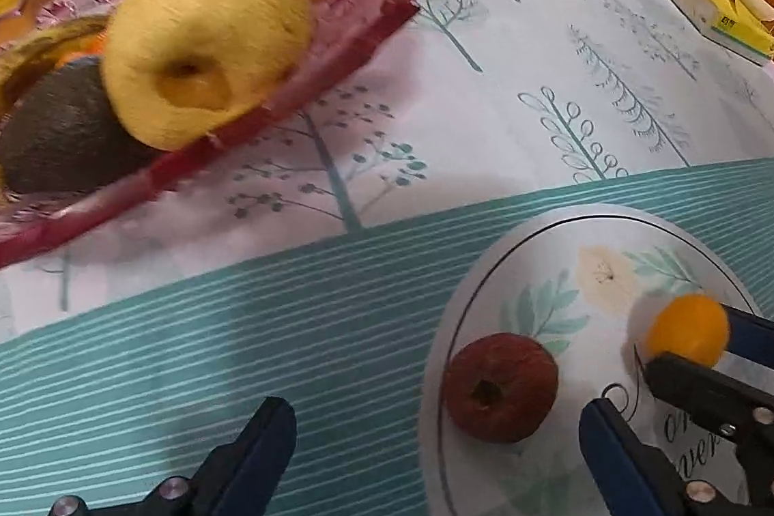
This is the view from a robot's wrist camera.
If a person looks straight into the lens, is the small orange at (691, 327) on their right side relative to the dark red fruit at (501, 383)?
No.
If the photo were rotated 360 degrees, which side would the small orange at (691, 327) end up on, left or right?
Right.
